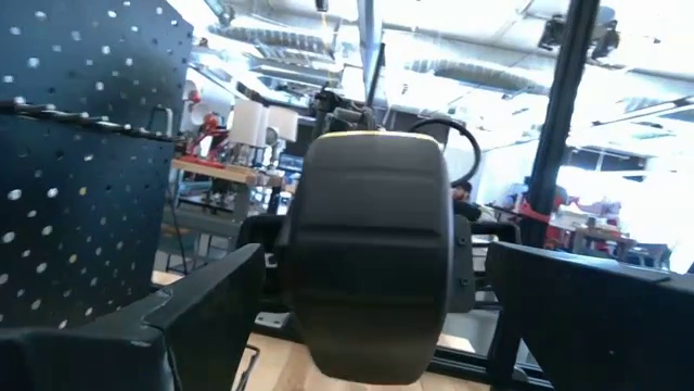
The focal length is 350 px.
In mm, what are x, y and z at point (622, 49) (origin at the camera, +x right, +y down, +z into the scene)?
(2807, -1534, 3573)

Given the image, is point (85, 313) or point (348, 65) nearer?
point (85, 313)

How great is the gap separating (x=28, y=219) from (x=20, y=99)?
0.092m

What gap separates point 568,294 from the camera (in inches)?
2.97

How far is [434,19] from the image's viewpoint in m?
3.868

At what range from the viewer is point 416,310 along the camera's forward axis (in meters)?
0.103

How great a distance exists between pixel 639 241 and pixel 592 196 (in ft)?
2.572

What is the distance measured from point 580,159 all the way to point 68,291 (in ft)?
18.024

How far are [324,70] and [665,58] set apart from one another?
13.007 ft

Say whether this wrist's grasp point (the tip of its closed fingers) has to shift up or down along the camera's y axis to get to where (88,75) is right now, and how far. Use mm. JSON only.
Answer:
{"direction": "up", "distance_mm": 123}

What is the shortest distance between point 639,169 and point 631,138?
41.7 centimetres

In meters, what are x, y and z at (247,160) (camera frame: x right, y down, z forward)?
(-0.653, -0.246, 2.245)

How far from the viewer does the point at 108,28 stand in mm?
306

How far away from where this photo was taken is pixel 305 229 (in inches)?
4.04

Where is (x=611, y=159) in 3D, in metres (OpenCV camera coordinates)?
(3.421, -0.519, 4.558)

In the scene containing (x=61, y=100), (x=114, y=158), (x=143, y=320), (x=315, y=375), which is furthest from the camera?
(x=315, y=375)

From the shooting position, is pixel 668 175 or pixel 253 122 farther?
pixel 668 175

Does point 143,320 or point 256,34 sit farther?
point 256,34

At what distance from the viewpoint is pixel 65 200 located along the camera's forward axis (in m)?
0.302

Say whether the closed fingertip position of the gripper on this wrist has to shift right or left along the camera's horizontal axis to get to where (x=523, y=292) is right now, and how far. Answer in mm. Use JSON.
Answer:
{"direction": "right", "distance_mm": 35}

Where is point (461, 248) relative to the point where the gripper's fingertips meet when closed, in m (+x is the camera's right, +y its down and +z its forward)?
(0.059, 0.012, 0.108)

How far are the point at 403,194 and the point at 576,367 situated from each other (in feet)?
0.188

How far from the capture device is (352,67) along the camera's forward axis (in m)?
5.002

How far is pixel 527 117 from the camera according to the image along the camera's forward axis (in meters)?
4.505

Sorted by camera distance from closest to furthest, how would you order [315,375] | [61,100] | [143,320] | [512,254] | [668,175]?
[143,320] → [512,254] → [61,100] → [315,375] → [668,175]

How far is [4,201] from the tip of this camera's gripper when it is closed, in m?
0.289

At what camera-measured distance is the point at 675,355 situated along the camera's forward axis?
0.054 meters
